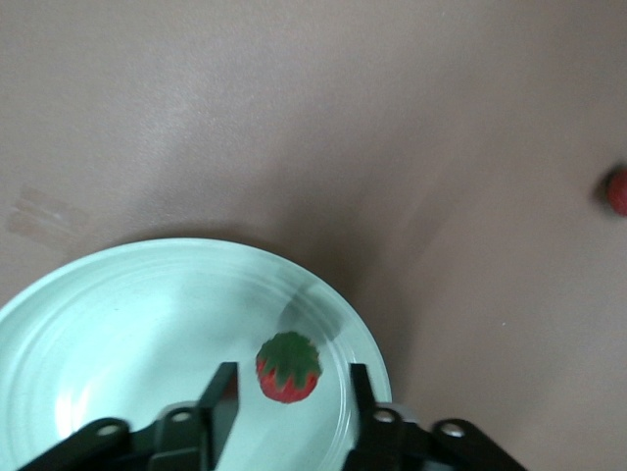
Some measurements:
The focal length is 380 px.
Input: distance left right from fingers to the strawberry at <288, 365>, in mm?
Output: 2 millimeters left
Input: In the direction the fingers point, how far is the plate at <124, 333> ahead of the jaws, in mm?
Output: 20 millimeters
Input: Which direction, up or down in its own view, must the hand go to point right at the plate at <124, 333>?
Output: up
